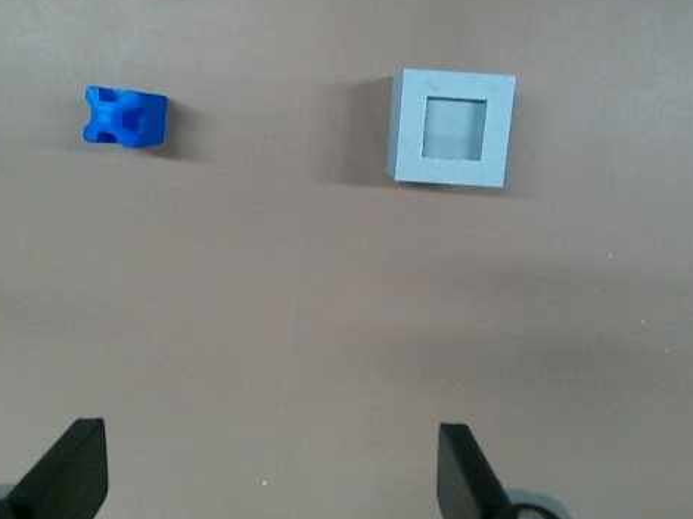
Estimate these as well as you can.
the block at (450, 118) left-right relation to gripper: right
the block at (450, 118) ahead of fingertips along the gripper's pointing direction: 331 mm
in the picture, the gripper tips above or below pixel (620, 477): above
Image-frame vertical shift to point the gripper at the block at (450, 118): up
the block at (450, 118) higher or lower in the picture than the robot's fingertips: higher
